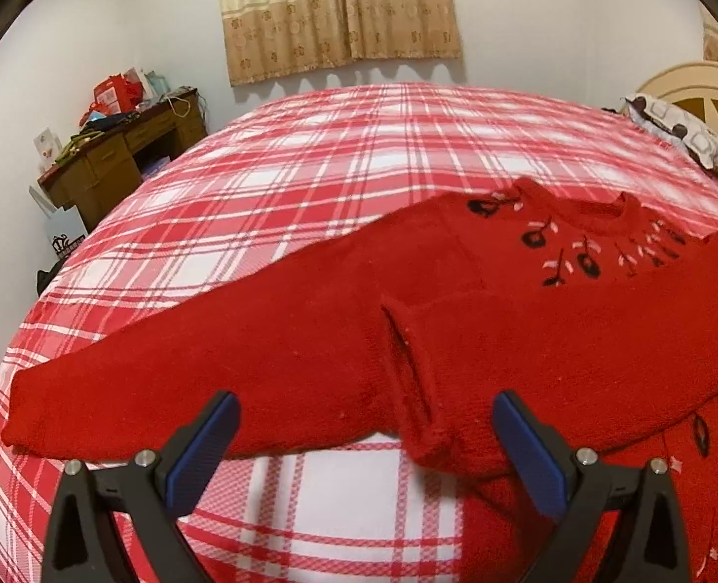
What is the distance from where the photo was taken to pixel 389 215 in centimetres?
24.2

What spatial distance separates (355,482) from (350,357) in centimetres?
6.3

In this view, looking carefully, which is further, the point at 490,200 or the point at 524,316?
the point at 490,200

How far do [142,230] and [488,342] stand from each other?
398 mm

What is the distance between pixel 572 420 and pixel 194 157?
0.709 metres

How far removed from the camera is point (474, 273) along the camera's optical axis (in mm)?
183

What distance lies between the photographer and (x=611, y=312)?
147 millimetres

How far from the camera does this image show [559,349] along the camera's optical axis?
136 millimetres

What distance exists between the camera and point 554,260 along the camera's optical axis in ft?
0.617

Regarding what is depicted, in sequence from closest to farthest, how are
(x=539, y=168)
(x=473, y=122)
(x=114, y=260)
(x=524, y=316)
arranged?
(x=524, y=316), (x=114, y=260), (x=539, y=168), (x=473, y=122)

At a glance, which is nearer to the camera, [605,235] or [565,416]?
[565,416]

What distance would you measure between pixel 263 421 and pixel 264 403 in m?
0.011

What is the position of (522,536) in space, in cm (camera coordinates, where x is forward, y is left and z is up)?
(7.7, -6.6, -9.7)

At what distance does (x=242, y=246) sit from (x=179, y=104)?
2.048 m

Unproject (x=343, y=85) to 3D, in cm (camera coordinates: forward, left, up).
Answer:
(163.3, 10.4, 134.7)

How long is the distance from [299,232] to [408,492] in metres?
0.217

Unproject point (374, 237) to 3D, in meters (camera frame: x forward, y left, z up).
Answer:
(0.224, -0.011, 0.040)

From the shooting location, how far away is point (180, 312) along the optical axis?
202 millimetres

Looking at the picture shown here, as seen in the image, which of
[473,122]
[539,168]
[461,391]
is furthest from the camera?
[473,122]

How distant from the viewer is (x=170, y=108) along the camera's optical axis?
141.0 centimetres

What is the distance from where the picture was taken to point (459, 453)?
10.1cm

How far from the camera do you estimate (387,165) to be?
0.329 metres
